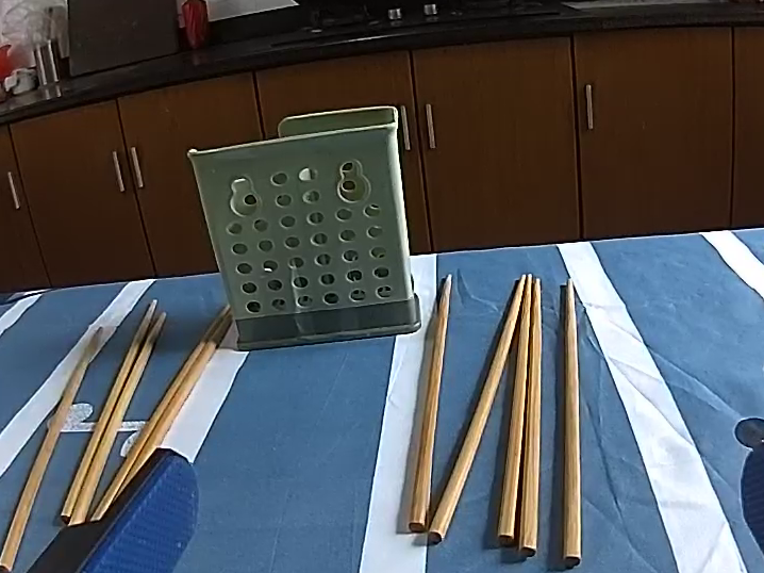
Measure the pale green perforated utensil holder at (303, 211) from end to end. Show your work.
True size ≈ 15.7 cm
Edge pixels: (291, 118), (316, 340)
Size in pixels = sqrt((316 - 291)^2 + (340 - 118)^2) = 223 px
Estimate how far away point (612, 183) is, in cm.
163.6
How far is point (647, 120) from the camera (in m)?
1.574
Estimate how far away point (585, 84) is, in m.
1.534
